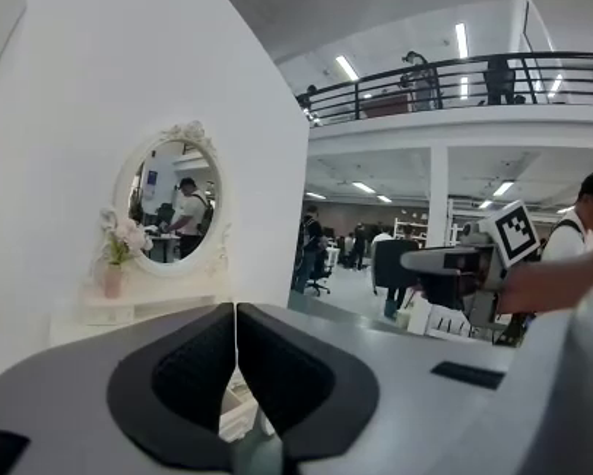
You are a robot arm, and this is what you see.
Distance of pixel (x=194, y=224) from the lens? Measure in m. about 0.971 meters
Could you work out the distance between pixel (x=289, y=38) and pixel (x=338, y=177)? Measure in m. about 3.359 meters
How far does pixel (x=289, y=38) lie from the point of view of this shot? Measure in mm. about 3717 millimeters
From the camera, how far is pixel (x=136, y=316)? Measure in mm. about 699 millimeters
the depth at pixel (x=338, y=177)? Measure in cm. about 513.0 centimeters
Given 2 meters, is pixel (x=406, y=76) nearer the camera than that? nope
